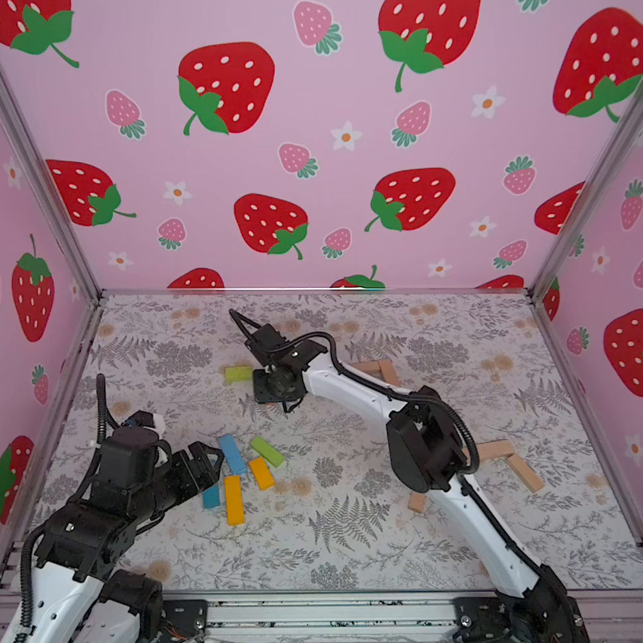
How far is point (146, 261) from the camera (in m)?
1.197
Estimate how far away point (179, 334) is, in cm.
114.4
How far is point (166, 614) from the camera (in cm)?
75.6
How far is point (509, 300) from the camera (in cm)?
121.7
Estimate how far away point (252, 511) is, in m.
0.871
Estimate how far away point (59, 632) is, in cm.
45.7
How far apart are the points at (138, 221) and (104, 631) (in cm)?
83.1
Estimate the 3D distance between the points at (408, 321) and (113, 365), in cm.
72.4
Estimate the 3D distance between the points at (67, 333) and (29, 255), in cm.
26.6
